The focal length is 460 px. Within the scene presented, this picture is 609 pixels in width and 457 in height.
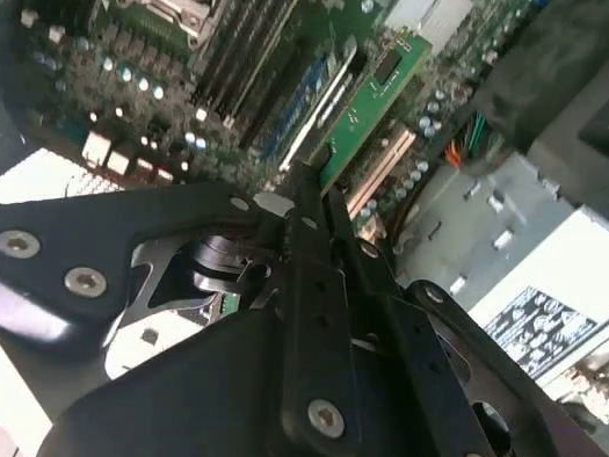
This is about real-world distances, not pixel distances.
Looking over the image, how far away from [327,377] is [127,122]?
1.105 feet

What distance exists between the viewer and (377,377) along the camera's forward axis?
90 millimetres

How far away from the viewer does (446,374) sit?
0.09 meters

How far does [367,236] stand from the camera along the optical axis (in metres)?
0.38

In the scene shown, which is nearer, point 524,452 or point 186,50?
point 524,452

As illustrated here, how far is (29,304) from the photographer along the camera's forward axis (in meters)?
0.07

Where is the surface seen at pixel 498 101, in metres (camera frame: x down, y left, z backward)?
(-0.078, -0.119, -0.285)

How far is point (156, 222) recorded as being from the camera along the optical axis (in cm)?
9.4

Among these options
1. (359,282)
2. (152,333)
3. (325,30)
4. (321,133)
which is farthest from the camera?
(152,333)

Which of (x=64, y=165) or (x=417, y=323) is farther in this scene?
(x=64, y=165)

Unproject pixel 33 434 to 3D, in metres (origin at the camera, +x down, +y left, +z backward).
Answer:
(0.031, 0.040, -0.066)

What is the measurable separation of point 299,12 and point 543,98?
0.549ft

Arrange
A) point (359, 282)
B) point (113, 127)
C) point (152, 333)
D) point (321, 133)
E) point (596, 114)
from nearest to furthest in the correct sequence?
point (359, 282) < point (596, 114) < point (321, 133) < point (113, 127) < point (152, 333)

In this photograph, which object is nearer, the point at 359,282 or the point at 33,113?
the point at 359,282

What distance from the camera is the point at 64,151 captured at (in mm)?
339

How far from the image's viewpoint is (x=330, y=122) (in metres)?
0.28

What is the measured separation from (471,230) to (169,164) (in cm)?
23.5

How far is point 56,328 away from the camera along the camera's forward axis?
0.07 metres

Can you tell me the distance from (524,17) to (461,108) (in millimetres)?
69

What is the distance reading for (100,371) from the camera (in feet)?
0.24

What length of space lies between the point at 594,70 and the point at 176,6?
0.25 meters

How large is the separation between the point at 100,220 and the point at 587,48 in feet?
0.82

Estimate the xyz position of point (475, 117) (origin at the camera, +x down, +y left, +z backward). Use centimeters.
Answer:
(-7.8, -12.0, -32.7)
